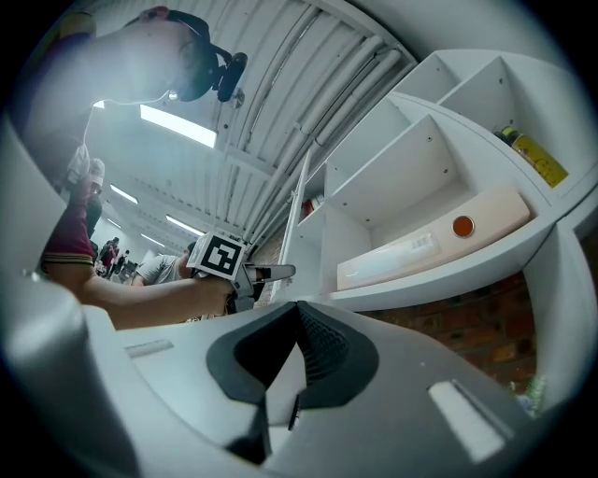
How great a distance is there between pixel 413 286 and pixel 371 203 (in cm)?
36.3

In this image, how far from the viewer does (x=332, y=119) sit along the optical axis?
37.77 inches

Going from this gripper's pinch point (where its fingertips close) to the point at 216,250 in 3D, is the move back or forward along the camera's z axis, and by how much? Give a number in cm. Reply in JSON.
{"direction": "forward", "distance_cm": 9.6}

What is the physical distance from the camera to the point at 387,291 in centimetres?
18.9

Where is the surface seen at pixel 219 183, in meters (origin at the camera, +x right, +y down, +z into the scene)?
(-1.424, -0.918, 2.228)

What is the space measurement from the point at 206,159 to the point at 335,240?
94.90 inches

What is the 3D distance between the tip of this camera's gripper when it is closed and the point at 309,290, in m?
0.541

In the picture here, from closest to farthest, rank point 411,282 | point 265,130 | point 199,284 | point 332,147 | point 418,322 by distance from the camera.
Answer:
point 411,282 < point 199,284 < point 418,322 < point 332,147 < point 265,130

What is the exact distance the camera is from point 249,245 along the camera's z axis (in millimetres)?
3093

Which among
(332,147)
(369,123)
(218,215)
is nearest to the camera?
(369,123)

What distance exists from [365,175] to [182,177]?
10.332ft

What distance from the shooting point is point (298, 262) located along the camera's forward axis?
640 millimetres

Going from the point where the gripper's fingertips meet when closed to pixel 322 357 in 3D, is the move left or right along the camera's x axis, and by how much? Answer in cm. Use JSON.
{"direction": "right", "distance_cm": 2.1}

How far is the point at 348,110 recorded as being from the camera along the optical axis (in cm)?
86.1

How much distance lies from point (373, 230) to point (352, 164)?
1.185ft

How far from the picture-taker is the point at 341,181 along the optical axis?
2.063 ft

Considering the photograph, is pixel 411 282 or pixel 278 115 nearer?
pixel 411 282

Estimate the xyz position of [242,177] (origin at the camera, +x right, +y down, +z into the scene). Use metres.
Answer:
(-0.916, -0.923, 2.093)

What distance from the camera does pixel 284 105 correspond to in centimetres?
119.8

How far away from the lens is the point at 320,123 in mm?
1047

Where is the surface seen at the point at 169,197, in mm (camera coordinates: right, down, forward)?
(-3115, -905, 2622)

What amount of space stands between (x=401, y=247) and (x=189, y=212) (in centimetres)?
388.3

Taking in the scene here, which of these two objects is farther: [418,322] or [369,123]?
[369,123]

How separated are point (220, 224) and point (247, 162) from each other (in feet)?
6.858

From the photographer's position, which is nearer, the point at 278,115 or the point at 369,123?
the point at 369,123

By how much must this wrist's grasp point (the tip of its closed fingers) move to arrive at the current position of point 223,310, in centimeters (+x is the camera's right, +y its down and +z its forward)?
(-12.3, 7.7, 10.2)

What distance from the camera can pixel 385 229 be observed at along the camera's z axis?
498 mm
